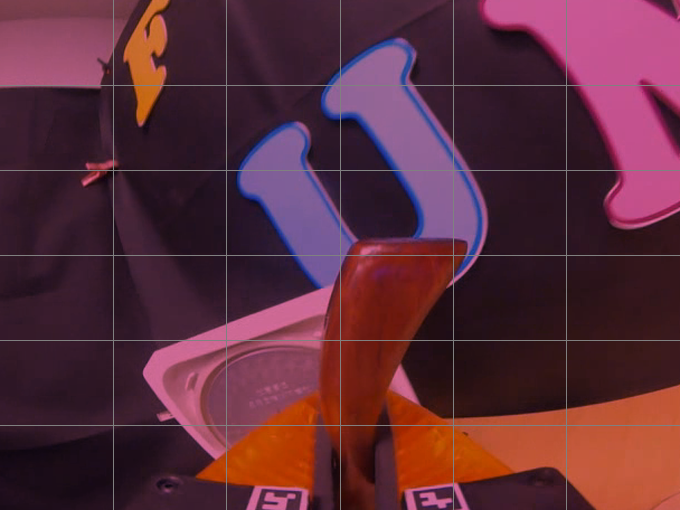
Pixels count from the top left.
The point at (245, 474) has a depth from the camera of 3 in.
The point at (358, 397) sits 4 in from the camera.
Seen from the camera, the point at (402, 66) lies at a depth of 13 in.
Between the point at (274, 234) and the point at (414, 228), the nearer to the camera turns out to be the point at (414, 228).
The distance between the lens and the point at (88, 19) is 54 in.
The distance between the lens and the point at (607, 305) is 13 in.
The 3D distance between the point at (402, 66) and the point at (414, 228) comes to 8 in.
